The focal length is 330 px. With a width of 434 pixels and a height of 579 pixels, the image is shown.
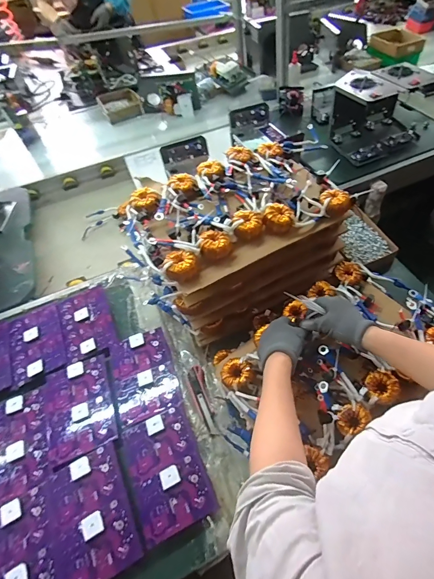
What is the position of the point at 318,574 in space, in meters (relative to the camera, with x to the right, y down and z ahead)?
(0.068, 0.186, 0.221)

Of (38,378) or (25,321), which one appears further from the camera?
(25,321)

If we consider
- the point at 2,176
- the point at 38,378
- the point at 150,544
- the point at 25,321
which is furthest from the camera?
the point at 2,176

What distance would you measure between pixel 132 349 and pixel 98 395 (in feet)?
0.384

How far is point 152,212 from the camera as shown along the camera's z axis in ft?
2.428

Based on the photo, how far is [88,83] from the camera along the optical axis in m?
1.649

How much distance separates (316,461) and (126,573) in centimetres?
35.8

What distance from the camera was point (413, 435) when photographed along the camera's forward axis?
0.324 meters

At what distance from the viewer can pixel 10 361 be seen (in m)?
0.852

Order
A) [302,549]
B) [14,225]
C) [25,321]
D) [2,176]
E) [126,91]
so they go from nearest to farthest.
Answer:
1. [302,549]
2. [25,321]
3. [14,225]
4. [2,176]
5. [126,91]

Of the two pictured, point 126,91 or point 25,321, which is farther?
point 126,91

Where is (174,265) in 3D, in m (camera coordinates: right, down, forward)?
(-0.073, -0.047, 0.618)

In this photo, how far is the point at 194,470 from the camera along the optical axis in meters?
0.644

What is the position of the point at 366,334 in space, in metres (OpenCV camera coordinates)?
(0.252, 0.073, 0.532)

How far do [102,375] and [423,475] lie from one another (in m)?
0.679

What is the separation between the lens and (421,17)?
1828 mm

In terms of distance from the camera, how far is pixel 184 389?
755 mm

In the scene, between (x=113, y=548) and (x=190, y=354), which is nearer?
(x=113, y=548)

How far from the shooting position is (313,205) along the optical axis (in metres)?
0.683

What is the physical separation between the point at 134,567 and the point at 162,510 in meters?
0.082

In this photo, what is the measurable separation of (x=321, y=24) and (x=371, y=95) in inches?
38.56

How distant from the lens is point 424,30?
1.847 meters

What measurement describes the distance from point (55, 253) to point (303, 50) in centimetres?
157.6
